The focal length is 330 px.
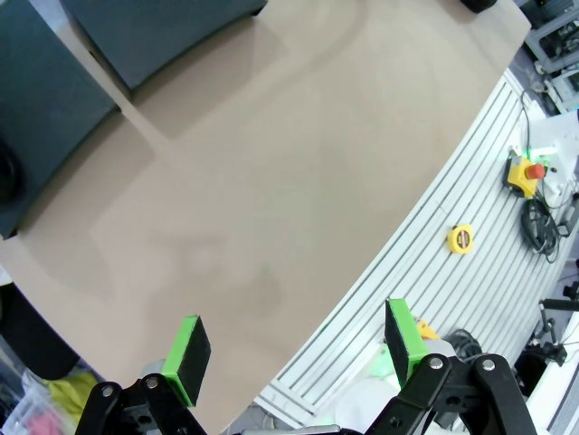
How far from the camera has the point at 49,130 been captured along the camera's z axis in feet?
0.96

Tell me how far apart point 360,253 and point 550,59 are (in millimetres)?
2592

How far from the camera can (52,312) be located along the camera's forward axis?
1.132 ft

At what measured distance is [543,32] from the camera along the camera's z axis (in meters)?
1.55

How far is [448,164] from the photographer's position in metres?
0.66

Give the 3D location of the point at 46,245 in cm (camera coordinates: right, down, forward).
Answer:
(-32.4, 2.9, 34.8)

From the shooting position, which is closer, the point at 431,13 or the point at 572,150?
the point at 431,13

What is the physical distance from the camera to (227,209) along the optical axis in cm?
41.0

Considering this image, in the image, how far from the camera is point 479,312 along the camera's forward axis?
66.7 cm

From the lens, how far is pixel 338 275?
440 mm

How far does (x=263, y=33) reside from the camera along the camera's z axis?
43.1 cm

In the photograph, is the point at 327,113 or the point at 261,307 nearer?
the point at 261,307

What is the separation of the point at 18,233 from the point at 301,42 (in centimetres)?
49.3

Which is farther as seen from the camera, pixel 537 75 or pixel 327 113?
pixel 537 75

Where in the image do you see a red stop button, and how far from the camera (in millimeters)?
(526,173), 640 millimeters

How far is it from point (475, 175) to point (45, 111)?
81.0cm

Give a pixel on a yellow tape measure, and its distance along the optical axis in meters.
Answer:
(460, 237), 0.637 meters

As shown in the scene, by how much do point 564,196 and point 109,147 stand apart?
3.755 feet

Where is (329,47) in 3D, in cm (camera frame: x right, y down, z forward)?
(5.7, -26.9, 45.5)
